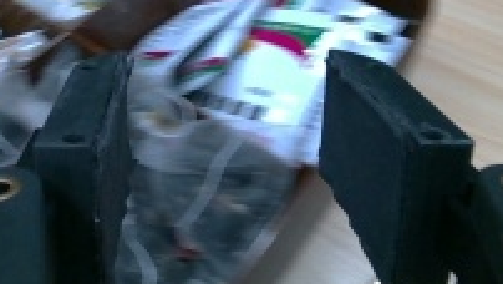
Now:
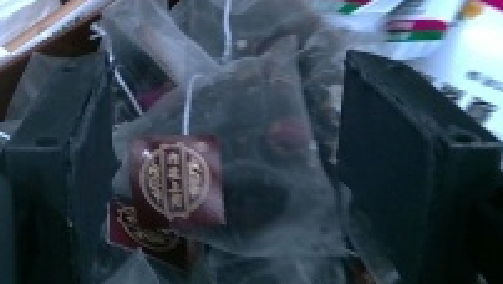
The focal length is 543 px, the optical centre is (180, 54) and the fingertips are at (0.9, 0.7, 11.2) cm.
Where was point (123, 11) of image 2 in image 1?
out of view
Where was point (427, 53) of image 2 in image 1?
[210, 81]
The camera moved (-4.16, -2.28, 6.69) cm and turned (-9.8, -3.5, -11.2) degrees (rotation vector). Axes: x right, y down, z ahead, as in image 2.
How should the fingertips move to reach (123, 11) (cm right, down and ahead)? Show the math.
Same point in image 1: out of view, so can't triangulate
Depth: about 14.6 cm
Right of the camera = (x - centre x) * depth / focal length = (123 - 180) * 14.6 / 543 = -1.5 cm
Down from the camera = (y - centre y) * depth / focal length = (11 - 54) * 14.6 / 543 = -1.2 cm
From the fingertips = (right, down, depth) - fingertips = (-1.5, -1.2, 14.6) - (0.9, 0.7, 11.2) = (-2.4, -1.9, 3.4) cm
Would closing now pinch that exact spot? no
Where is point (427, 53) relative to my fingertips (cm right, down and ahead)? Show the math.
Same point in image 1: (210, 81)
Lens distortion: small
With the camera's turn undone = (210, 81) rotated by (9.8, 3.5, 11.2) degrees = (247, -3)
Shift in x = 247 - 427 = -180 px
Pixels from centre = 247 - 180 = 67 px
Depth = (focal length * move right - pixels from centre * move ahead) / shift = (543 * (-4.16) - 67 * 6.69) / (-180) = (-2258.88 - 448.23) / (-180) = -2707.11 / (-180) = 15.0 cm
Right of the camera = (x - centre x) * depth / focal length = (427 - 180) * 15.0 / 543 = 6.8 cm
Down from the camera = (y - centre y) * depth / focal length = (53 - 54) * 15.0 / 543 = 0.0 cm
From the fingertips = (right, down, depth) - fingertips = (6.8, 0.0, 15.0) - (0.9, 0.7, 11.2) = (5.9, -0.7, 3.8) cm
Would closing now pinch that exact spot? no
